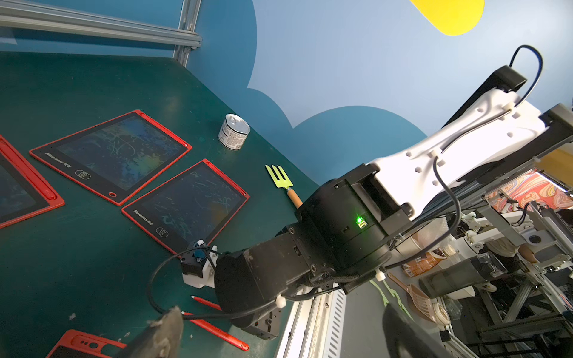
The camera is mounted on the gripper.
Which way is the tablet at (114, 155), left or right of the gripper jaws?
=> Left
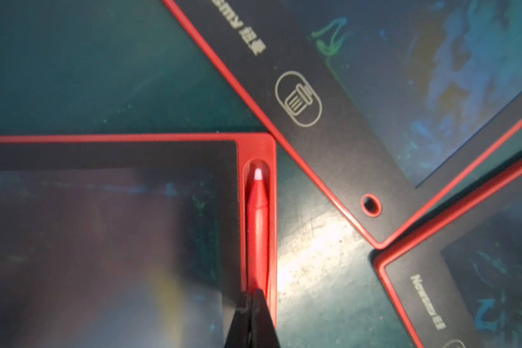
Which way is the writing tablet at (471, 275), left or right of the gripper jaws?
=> Right
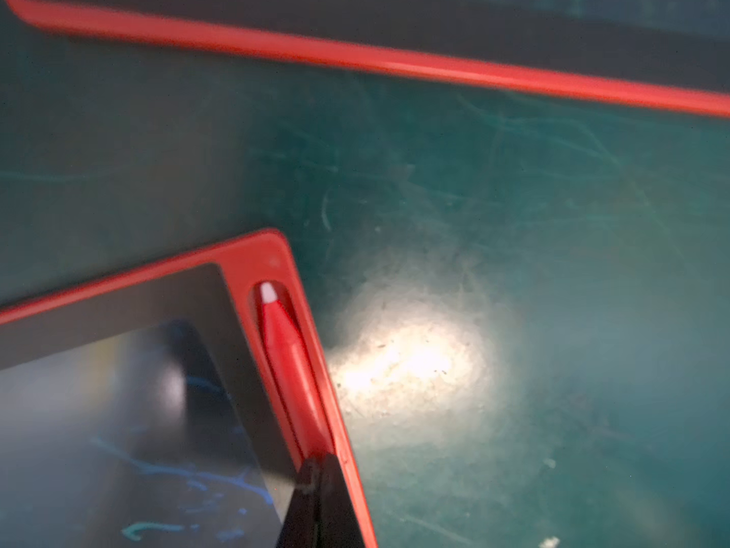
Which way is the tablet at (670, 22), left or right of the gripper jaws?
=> Right
